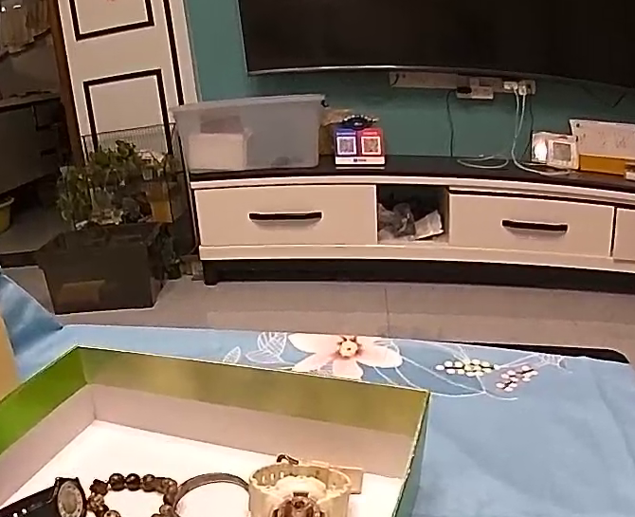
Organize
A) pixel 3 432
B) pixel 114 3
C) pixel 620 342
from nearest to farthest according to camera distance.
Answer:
1. pixel 3 432
2. pixel 620 342
3. pixel 114 3

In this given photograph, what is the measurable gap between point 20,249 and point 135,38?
1333 mm

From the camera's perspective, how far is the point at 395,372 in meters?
0.53

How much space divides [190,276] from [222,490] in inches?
71.00

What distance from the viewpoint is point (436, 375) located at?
1.729ft

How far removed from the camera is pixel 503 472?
38.9 cm

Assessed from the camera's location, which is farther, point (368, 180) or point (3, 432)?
point (368, 180)

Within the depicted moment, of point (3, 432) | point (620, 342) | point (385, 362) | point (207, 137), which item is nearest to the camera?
point (3, 432)

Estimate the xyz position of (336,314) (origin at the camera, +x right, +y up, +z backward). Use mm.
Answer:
(59, -167, -1781)

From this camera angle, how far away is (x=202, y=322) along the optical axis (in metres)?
1.76

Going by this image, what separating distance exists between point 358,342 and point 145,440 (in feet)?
0.79

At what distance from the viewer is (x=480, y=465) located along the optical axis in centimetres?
39.8

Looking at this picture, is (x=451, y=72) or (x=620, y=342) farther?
(x=451, y=72)

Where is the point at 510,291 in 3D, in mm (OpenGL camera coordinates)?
(672, -84, -1952)

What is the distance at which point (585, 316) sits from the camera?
1780 mm

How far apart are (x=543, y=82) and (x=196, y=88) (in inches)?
51.01

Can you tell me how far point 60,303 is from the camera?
1.86 meters

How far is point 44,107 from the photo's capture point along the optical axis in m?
3.65

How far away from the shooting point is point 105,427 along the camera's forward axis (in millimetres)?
440

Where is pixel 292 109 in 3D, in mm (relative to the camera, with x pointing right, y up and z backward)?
(-60, 468, -1804)

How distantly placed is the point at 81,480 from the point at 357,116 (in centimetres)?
175.0

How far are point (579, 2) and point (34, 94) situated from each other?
132.95 inches

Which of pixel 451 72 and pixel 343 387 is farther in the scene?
pixel 451 72
